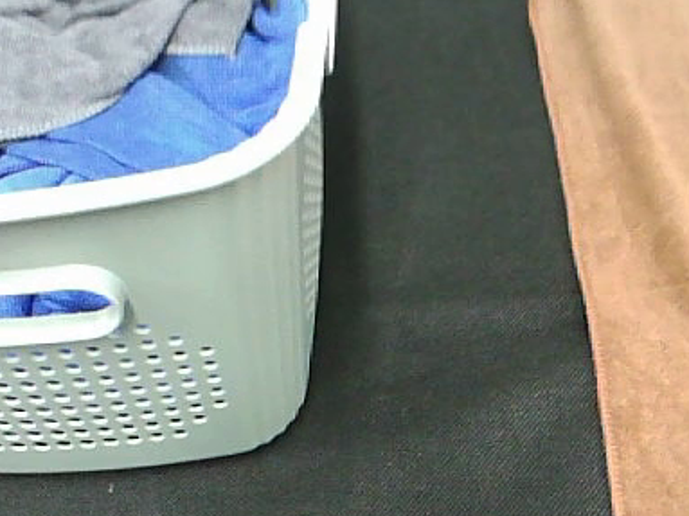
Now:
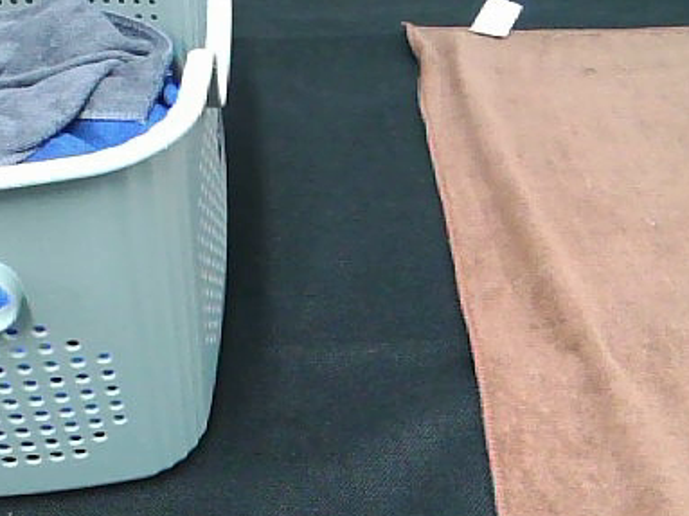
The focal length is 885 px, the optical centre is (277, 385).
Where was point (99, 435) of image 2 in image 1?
[199, 418]
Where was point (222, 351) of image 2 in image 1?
[318, 313]
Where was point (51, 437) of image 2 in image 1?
[151, 420]
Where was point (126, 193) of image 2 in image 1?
[235, 200]
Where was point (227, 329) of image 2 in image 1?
[323, 289]
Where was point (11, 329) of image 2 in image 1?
[115, 330]
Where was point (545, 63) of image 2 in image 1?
out of view
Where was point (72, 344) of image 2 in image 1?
[175, 339]
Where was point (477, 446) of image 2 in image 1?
[590, 420]
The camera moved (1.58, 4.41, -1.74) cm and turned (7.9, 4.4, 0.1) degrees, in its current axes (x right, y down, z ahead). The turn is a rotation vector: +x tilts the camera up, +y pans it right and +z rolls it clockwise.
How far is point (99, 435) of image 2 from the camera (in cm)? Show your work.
Same point in image 1: (199, 418)
Lens distortion: small
With the camera's turn undone = (199, 418) rotated by (-7.9, -4.4, -0.1) degrees = (128, 543)
Parallax in y = 543 - 435 = 108 px
Pixels from centre = 543 - 385 = 158 px
Depth = (focal length · move down - pixels from centre · move ahead) / parallax = (885 · 4.41 - 158 · (-1.74)) / 108 = (3902.85 - (-274.92)) / 108 = 4177.77 / 108 = 38.7 cm
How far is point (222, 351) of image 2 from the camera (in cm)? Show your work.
Same point in image 1: (318, 313)
Lens distortion: small
With the camera's turn undone = (318, 313) rotated by (-7.9, -4.4, -0.1) degrees = (250, 435)
Parallax in y = 435 - 351 = 84 px
Pixels from centre = 435 - 385 = 50 px
Depth = (focal length · move down - pixels from centre · move ahead) / parallax = (885 · 4.41 - 50 · (-1.74)) / 84 = (3902.85 - (-87)) / 84 = 3989.85 / 84 = 47.5 cm
